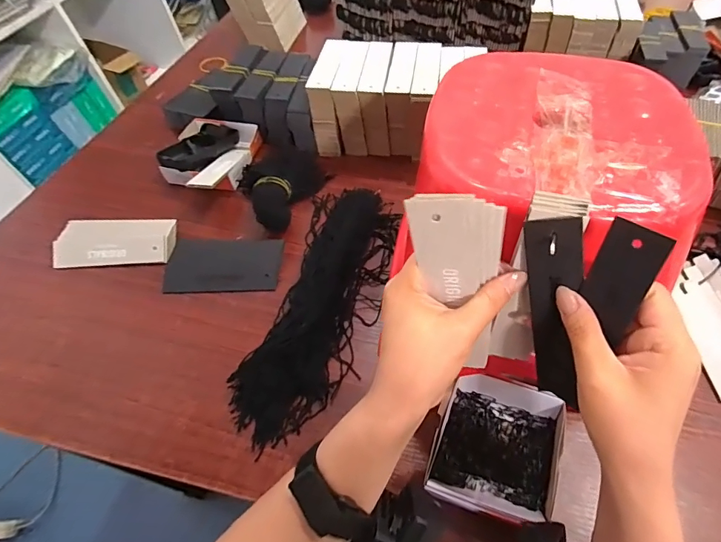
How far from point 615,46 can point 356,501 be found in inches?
29.29

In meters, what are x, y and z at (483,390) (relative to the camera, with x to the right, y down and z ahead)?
(0.116, 0.111, 0.390)

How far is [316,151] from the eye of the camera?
0.637 metres

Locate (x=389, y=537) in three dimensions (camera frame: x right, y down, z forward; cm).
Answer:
(2.0, 16.3, 26.4)

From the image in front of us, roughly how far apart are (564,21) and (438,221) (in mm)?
612

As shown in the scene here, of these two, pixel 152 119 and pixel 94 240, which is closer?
pixel 94 240

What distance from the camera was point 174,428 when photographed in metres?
0.421

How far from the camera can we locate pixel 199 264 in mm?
538

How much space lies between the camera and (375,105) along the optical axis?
21.96 inches

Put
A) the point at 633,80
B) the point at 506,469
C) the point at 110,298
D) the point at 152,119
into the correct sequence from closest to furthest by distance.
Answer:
the point at 633,80, the point at 506,469, the point at 110,298, the point at 152,119

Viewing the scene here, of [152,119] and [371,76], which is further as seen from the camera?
[152,119]

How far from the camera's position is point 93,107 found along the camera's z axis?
1.623 metres

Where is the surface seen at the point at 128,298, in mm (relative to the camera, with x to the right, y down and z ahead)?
(-254, 31, 514)

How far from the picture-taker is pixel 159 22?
1868 mm

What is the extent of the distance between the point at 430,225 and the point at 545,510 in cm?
26.4

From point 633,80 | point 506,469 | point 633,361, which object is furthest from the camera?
point 506,469

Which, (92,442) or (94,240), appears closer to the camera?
(92,442)

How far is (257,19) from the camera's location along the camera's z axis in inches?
30.77

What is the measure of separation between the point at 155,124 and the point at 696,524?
0.850m

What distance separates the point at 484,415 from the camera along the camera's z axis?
0.386 metres

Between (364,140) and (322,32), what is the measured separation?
1.453 ft

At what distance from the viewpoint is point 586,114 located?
0.971ft

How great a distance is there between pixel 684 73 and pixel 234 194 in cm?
71.2
